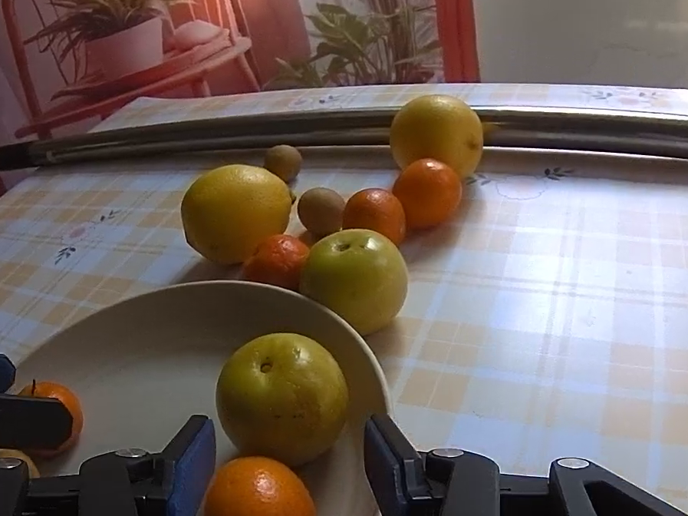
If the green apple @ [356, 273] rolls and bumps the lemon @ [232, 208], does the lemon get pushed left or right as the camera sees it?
left
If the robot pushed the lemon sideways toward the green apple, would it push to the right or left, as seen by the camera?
right
